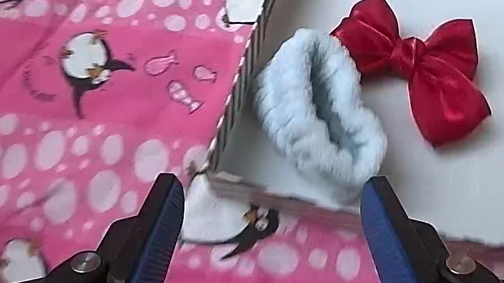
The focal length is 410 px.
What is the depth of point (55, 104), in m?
0.222
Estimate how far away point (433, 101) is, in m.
0.221
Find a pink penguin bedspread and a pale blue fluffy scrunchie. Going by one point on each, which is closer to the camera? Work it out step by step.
Pink penguin bedspread: pixel (84, 76), depth ~ 23.3 cm
Pale blue fluffy scrunchie: pixel (307, 94), depth ~ 18.6 cm
Depths: 18.6 < 23.3
Closer to the camera: pale blue fluffy scrunchie
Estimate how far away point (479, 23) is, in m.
0.279
